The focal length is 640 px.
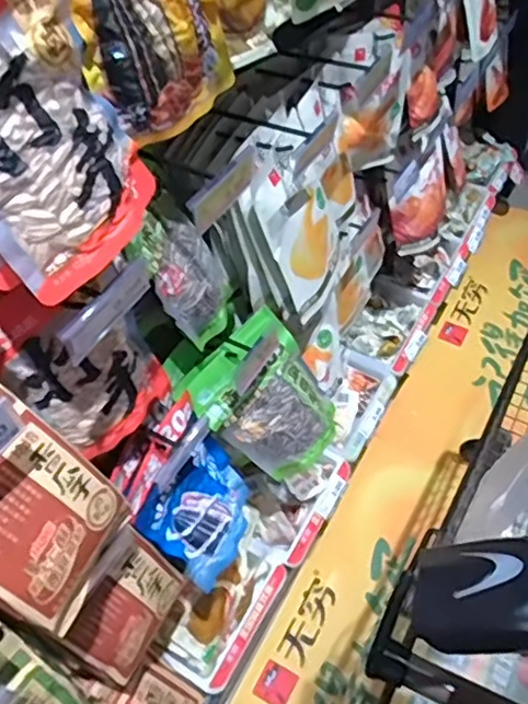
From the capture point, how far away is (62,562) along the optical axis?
23.62 inches

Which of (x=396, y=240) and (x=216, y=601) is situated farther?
(x=396, y=240)

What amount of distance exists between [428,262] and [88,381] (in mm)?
1213

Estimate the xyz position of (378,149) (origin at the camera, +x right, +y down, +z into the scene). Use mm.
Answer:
(210, -372, 1146)

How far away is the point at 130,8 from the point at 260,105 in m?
0.377

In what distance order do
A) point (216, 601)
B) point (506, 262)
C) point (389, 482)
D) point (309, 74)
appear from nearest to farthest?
point (309, 74) → point (216, 601) → point (389, 482) → point (506, 262)

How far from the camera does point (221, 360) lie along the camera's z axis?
0.915 meters

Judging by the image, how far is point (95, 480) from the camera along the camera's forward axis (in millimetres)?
620

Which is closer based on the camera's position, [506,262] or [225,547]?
[225,547]

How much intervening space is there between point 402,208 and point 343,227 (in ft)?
1.066

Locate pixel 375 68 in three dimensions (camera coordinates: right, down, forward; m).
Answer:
(0.150, -0.383, 0.838)

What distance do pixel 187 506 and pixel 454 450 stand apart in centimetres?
94.5

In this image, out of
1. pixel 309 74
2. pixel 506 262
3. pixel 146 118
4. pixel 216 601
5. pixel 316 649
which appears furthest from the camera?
pixel 506 262

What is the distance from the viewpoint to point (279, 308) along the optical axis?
3.079 feet

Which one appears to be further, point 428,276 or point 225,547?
point 428,276

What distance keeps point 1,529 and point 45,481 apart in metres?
0.050

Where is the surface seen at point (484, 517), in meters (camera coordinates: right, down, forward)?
(0.358, 0.267, 1.037)

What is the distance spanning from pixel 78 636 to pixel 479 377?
126.1 cm

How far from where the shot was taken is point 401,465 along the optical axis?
1.589 meters

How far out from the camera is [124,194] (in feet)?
1.705

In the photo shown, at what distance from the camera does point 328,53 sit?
0.924 metres

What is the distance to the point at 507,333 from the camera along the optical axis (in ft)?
5.926

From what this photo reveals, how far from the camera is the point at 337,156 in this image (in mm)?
970
